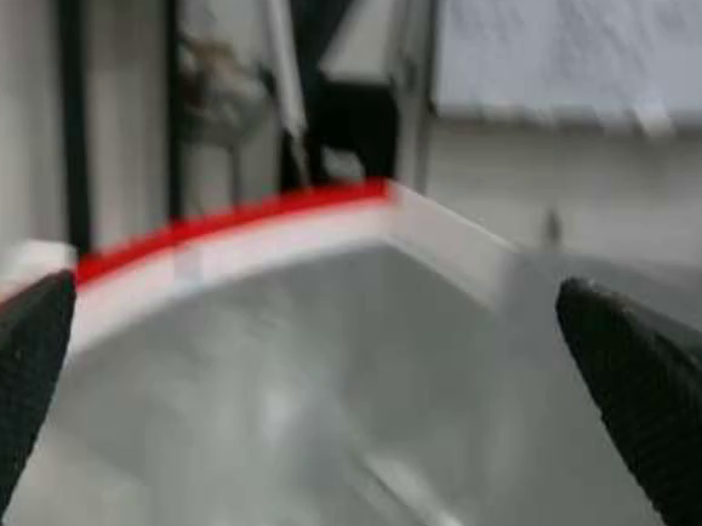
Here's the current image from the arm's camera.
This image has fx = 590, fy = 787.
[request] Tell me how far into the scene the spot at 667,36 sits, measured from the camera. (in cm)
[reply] Approx. 236.6 cm.
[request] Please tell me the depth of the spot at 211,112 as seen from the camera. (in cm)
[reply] Approx. 180.1 cm.
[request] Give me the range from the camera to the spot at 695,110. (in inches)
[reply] Approx. 96.2 in.
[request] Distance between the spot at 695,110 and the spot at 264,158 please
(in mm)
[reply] Approx. 1694 mm.
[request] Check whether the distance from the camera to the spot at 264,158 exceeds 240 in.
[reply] No.
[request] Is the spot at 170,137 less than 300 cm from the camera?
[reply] Yes.
